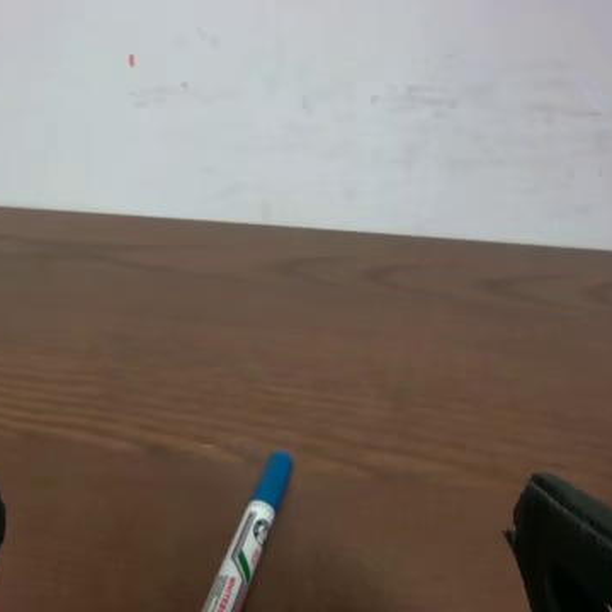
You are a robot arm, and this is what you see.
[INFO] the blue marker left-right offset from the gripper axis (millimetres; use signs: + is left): 3
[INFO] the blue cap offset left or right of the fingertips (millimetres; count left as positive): -15
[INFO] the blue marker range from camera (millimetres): 257
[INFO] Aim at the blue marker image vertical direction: down
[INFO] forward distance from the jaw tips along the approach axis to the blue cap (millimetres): 166
